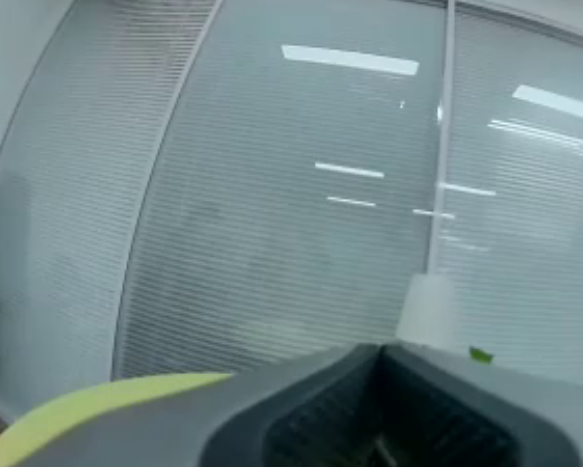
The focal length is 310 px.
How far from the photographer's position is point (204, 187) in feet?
3.86

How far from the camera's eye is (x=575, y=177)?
92.5 centimetres

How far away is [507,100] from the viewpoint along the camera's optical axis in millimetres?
1013

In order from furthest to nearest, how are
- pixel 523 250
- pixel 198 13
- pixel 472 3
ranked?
pixel 198 13 > pixel 472 3 > pixel 523 250

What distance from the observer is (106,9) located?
1449mm

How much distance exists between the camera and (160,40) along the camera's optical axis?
4.358 feet

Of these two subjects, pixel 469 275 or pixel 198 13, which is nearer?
pixel 469 275

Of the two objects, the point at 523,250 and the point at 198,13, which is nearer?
the point at 523,250

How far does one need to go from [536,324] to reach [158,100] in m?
1.75

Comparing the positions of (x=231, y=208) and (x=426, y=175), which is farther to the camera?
(x=231, y=208)

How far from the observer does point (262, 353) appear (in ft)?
3.49

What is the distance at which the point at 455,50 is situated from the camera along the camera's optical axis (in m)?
1.08

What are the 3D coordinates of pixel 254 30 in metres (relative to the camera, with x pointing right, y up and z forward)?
(-0.205, 0.899, 1.249)

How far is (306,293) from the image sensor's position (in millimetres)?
1064

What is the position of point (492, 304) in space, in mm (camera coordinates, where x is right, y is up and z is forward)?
(684, -269, 942)

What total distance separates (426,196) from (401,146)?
211 mm

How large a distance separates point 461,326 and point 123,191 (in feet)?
4.47

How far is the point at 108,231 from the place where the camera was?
4.015ft

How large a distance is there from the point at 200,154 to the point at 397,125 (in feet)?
2.52

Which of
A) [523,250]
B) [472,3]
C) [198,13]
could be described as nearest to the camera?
[523,250]

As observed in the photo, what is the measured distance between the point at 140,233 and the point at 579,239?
1710 millimetres

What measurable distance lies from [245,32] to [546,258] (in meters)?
1.58

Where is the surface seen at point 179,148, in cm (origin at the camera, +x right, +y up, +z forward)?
(-45.1, 32.4, 121.6)
